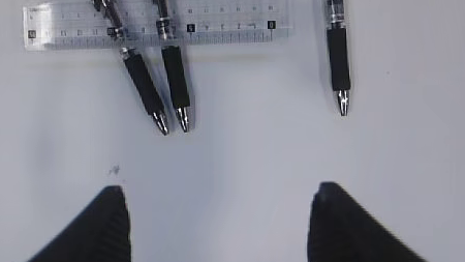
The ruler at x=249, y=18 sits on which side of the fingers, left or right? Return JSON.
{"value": "right"}
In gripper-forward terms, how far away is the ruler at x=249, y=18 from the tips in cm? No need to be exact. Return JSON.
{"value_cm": 21}
